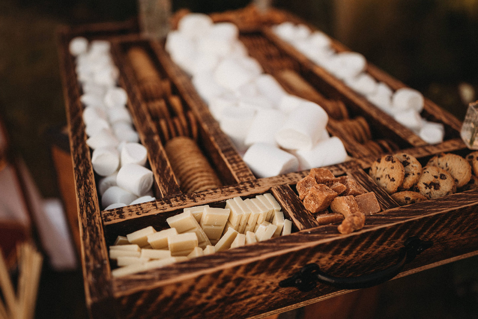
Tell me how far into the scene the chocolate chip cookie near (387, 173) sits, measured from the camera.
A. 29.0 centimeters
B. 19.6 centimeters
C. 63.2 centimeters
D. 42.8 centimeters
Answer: D.
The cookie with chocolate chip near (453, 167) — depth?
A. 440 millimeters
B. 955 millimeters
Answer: A.
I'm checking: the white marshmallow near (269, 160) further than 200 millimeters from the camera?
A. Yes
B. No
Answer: A.
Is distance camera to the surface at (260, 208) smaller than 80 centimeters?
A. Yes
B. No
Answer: A.
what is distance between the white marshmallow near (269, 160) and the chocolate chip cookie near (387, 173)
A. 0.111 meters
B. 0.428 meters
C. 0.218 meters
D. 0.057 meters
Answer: A.
